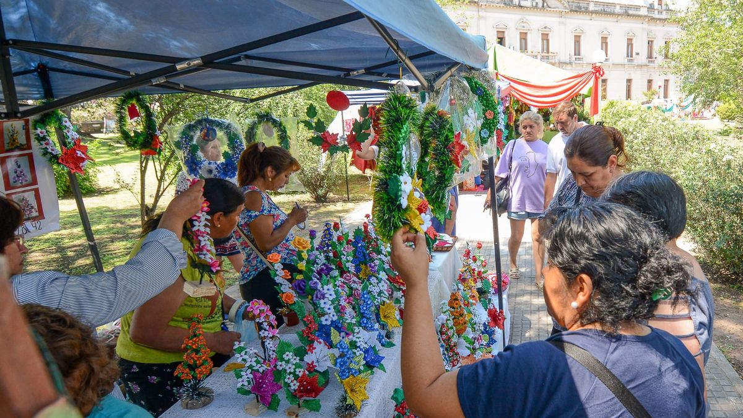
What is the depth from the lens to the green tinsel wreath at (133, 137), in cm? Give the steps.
Edges: (129, 91), (145, 155)
Actual span across the line of sight: about 39.2 cm
Apparent span = sqrt((145 - 129)^2 + (155 - 91)^2) = 66 px
Focal length: about 490 px
Distance from the camera = focal length * actual span / apparent span = 490 * 39.2 / 66 = 291.0 cm
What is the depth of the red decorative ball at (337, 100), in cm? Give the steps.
Edges: (325, 100), (349, 100)
Actual span across the line of sight: about 13.3 cm
Apparent span = 349 - 325 = 24 px
Distance from the camera = focal length * actual span / apparent span = 490 * 13.3 / 24 = 271.5 cm
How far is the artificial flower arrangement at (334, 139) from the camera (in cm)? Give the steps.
Edges: (301, 122), (372, 122)
Actual span across the line of sight: about 35.6 cm
Apparent span = 372 - 301 = 71 px
Distance from the camera = focal length * actual span / apparent span = 490 * 35.6 / 71 = 245.7 cm
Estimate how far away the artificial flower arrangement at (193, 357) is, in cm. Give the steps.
Edges: (198, 315), (197, 409)
Actual span across the line of sight: about 34.1 cm
Apparent span = sqrt((198 - 197)^2 + (409 - 315)^2) = 94 px
Distance from the camera = focal length * actual span / apparent span = 490 * 34.1 / 94 = 177.8 cm
